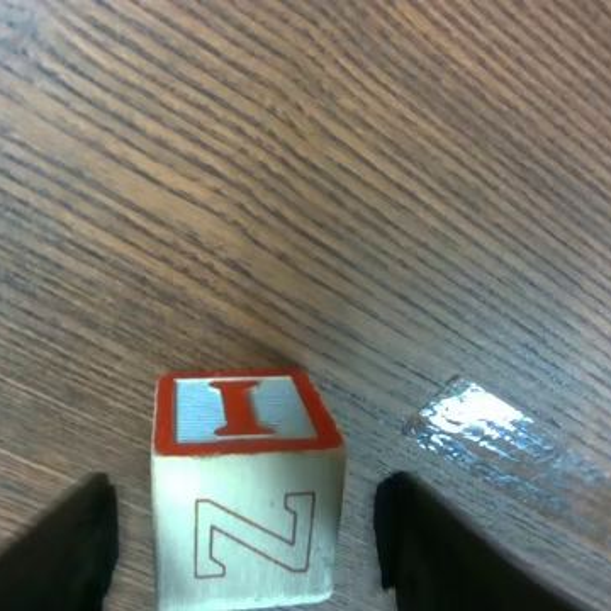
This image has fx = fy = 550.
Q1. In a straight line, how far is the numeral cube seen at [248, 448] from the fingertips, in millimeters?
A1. 18 millimeters

